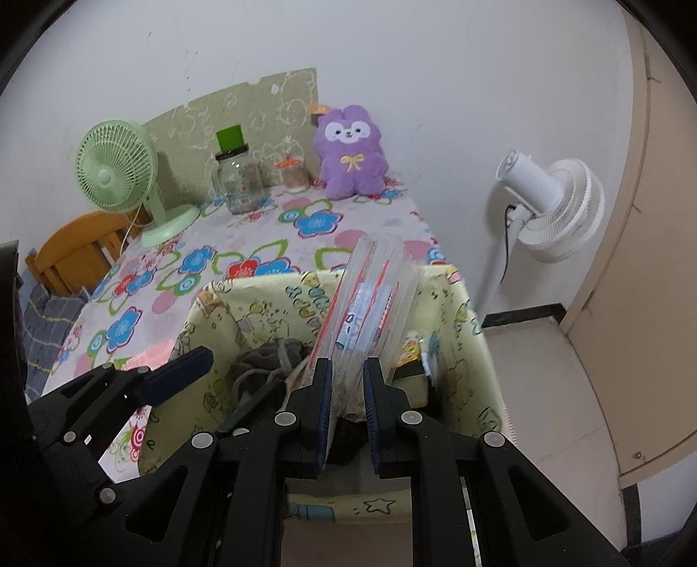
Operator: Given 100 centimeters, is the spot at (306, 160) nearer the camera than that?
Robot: Yes.
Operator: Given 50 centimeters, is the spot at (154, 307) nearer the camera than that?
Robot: Yes.
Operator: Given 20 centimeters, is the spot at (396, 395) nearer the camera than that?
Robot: Yes.
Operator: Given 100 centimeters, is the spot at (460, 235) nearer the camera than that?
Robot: Yes.
